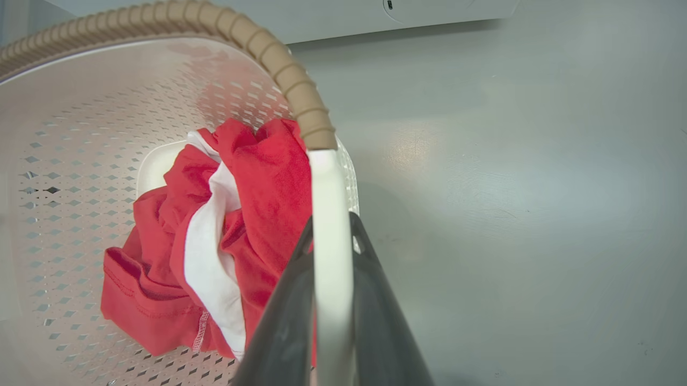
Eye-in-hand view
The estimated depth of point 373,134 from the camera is 414 mm.
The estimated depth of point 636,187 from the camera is 323 mm.
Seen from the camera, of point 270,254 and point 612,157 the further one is point 612,157.
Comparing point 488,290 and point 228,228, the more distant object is point 488,290.
